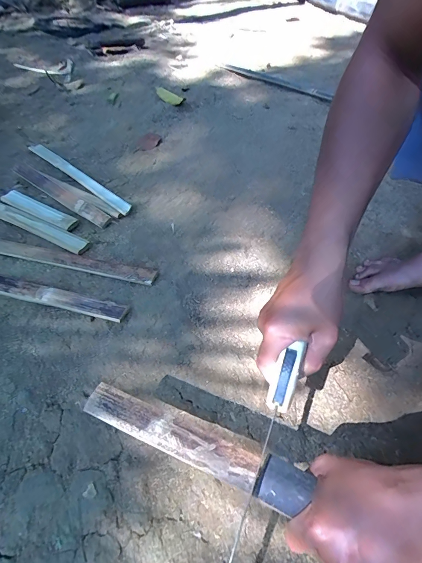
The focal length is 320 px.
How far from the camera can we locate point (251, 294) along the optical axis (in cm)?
60.0

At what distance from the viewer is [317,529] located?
0.258 meters

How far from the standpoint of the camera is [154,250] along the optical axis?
65.6 centimetres

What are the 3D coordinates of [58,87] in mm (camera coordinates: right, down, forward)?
(-560, -712, 1188)

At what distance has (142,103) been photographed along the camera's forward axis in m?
1.104

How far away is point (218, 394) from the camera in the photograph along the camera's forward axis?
0.471 m

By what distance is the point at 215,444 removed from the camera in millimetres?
329

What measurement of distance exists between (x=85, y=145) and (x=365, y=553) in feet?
3.363

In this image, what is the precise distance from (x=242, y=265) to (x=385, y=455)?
370 mm

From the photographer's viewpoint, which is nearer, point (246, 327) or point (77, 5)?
point (246, 327)

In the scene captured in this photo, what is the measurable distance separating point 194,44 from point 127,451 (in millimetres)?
1809

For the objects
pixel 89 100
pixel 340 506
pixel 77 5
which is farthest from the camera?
pixel 77 5

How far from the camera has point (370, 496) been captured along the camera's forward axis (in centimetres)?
26.1

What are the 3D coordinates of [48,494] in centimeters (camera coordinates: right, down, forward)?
(-19.1, 25.0, 38.1)

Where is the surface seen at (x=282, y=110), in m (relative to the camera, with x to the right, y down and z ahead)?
(0.241, -0.579, 1.095)

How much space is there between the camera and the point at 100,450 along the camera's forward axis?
0.416 metres

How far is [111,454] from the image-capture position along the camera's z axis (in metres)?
0.415

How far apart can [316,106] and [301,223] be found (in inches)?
25.85

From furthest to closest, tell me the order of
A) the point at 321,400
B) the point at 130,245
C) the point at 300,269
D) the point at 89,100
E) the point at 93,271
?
1. the point at 89,100
2. the point at 130,245
3. the point at 93,271
4. the point at 321,400
5. the point at 300,269

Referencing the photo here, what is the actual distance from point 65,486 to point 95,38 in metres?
1.972

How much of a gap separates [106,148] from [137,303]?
564mm

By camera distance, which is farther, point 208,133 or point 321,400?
point 208,133

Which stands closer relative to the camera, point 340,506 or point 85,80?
point 340,506
